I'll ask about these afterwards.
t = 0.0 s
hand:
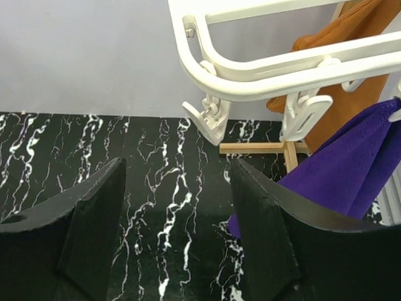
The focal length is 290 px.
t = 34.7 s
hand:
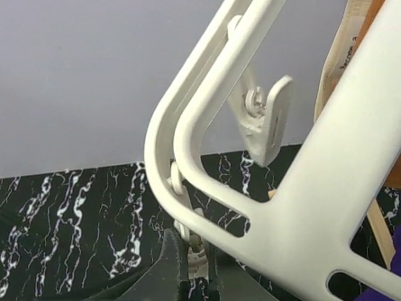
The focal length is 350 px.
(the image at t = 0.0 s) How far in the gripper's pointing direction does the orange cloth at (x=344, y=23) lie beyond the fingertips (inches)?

6.8 inches

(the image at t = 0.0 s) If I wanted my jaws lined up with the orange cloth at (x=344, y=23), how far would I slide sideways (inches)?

6.4 inches right

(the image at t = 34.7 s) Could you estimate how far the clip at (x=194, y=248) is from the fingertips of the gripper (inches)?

0.8 inches

